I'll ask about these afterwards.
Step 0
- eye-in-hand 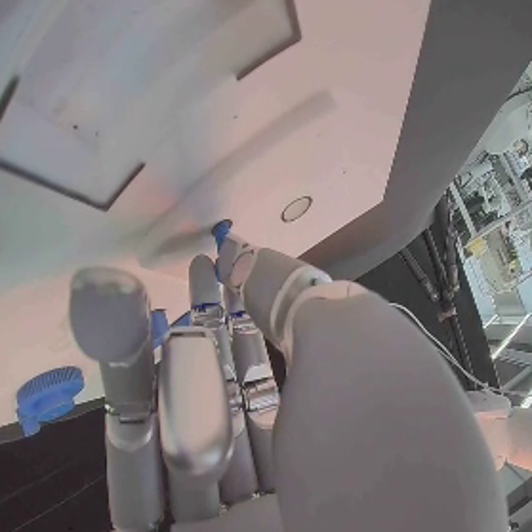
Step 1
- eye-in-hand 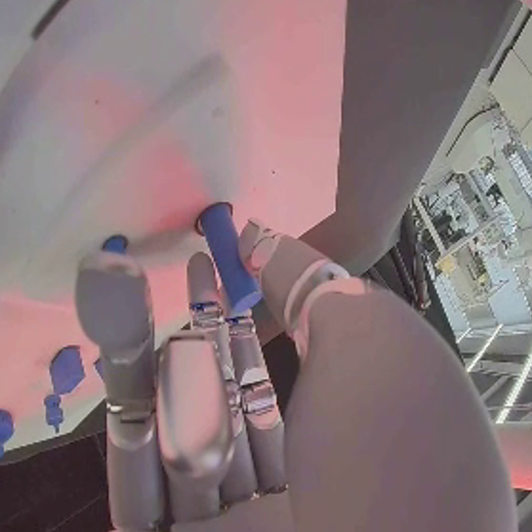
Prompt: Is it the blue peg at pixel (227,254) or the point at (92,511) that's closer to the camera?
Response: The blue peg at pixel (227,254).

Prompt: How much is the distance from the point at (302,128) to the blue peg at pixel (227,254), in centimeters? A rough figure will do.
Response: About 6 centimeters.

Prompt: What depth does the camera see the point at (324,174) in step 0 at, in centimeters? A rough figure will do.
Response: About 15 centimeters.

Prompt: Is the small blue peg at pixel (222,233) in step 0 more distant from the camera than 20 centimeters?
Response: No.

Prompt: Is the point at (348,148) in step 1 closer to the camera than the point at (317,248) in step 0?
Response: Yes.

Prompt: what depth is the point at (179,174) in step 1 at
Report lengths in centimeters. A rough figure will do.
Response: About 11 centimeters.

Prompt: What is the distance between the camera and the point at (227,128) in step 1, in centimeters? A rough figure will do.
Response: About 10 centimeters.

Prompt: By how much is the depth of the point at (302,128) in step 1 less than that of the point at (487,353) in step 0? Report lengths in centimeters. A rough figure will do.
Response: 90 centimeters.

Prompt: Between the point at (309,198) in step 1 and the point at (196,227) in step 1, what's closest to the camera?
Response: The point at (196,227) in step 1.

